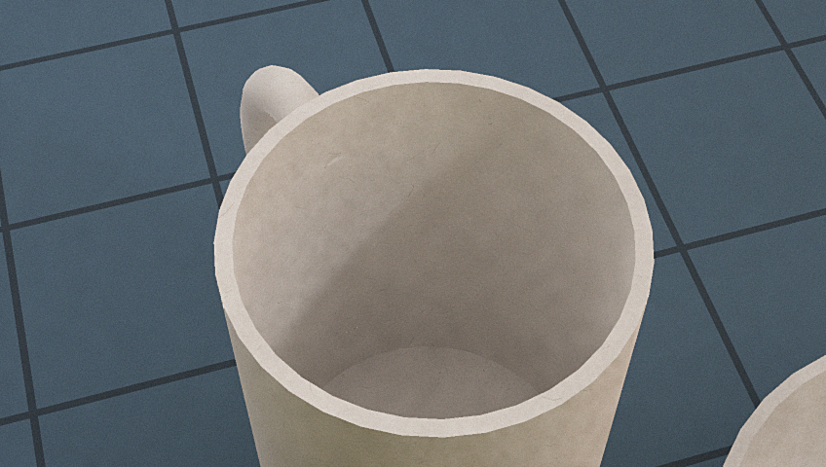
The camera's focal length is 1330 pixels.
What is the distance between the camera and the mug @ (429, 273)?
[A] 295 millimeters
[B] 617 millimeters
Answer: A
Roughly how much farther back than the surface at (407, 435) is the surface at (336, 259)?
[A] 77 millimeters
[B] 40 millimeters
[C] 147 millimeters
Answer: A
How far from the camera would you say the surface at (119, 277) is?
[A] 165 millimeters
[B] 236 millimeters
[C] 338 millimeters
Answer: C
How far is the surface at (240, 242) from where the picture was taken?
[A] 229 millimeters
[B] 120 millimeters
Answer: A
Which is farther away in this picture, the surface at (554, 443) or the surface at (715, 102)?
[A] the surface at (715, 102)
[B] the surface at (554, 443)
Answer: A
Can you tell how far the surface at (564, 279) is from the camera?
[A] 270 millimeters
[B] 531 millimeters
[C] 69 millimeters
[D] 137 millimeters
Answer: A
